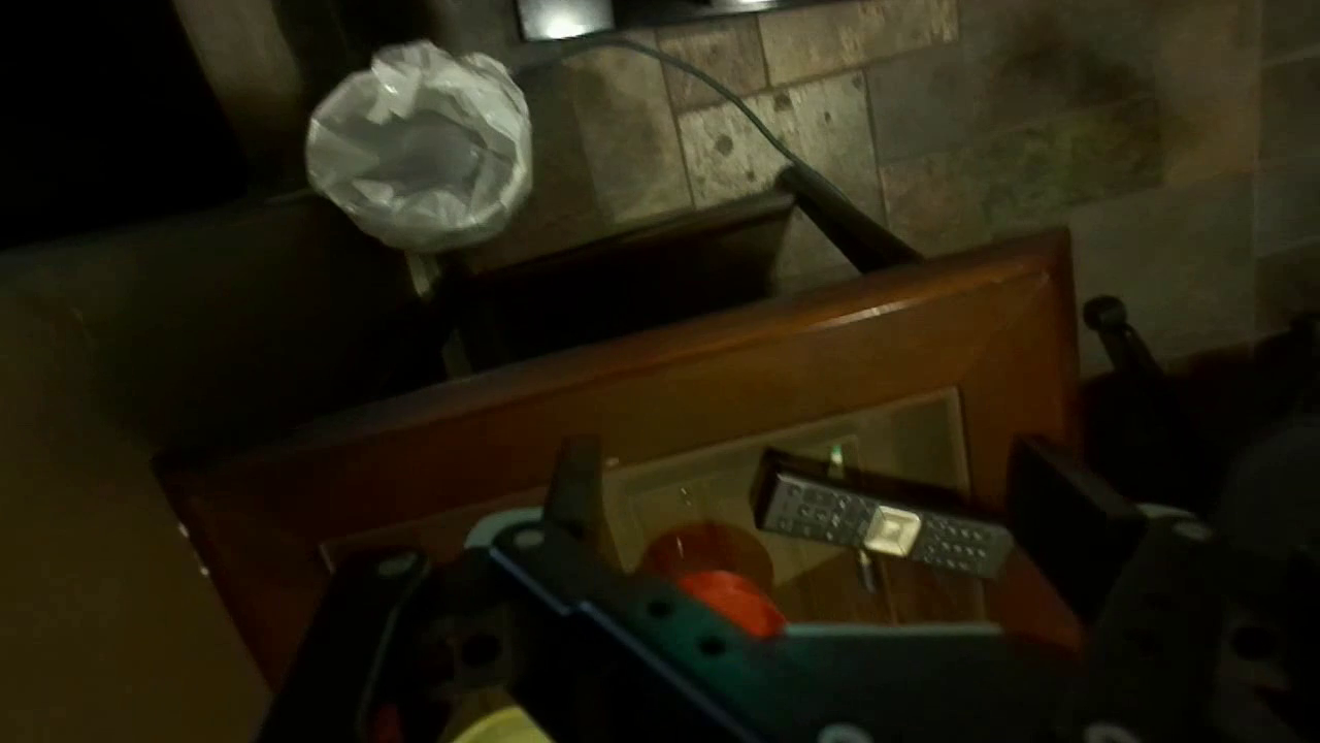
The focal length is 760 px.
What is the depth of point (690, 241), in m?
1.18
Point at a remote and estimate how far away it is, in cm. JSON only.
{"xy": [809, 507], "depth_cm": 53.4}
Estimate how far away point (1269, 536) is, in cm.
93.5
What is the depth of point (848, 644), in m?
0.10
